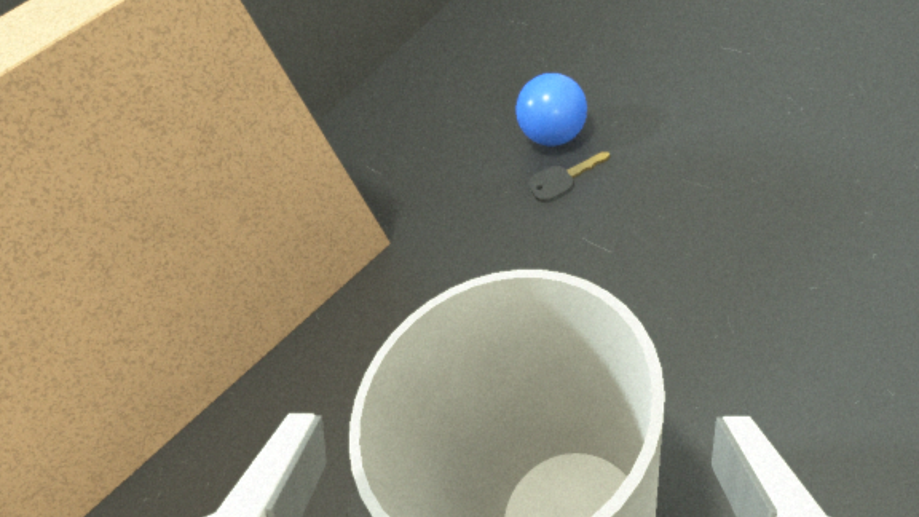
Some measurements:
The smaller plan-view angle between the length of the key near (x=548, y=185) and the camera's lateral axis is 20 degrees.
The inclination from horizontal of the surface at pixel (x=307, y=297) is 90 degrees.
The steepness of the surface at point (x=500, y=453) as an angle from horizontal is 83 degrees.
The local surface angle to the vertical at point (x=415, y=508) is 7 degrees.
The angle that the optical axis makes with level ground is 45 degrees.
